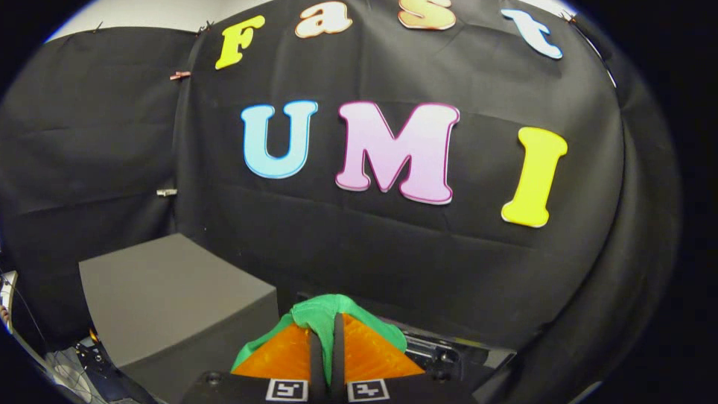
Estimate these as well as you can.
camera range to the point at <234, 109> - 87.3 centimetres.
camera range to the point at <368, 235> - 79.4 centimetres.
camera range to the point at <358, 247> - 81.4 centimetres.
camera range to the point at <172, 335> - 21.9 centimetres.
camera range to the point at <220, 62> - 84.7 centimetres.
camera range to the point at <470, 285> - 69.8 centimetres.
